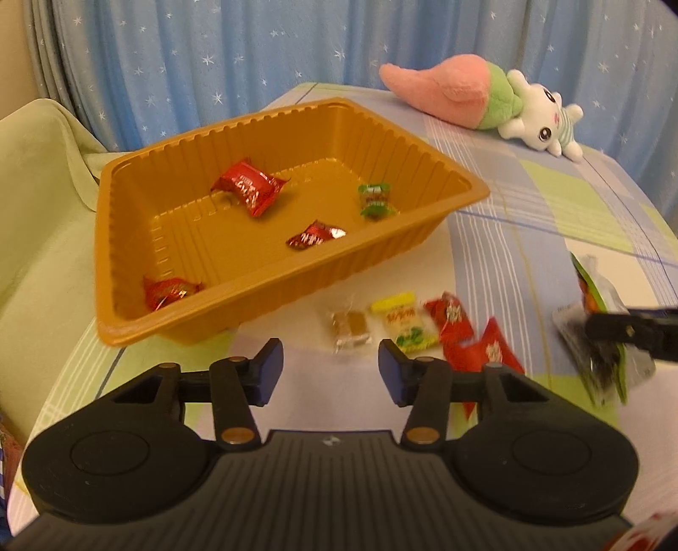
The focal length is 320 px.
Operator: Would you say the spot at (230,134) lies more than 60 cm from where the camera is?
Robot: No.
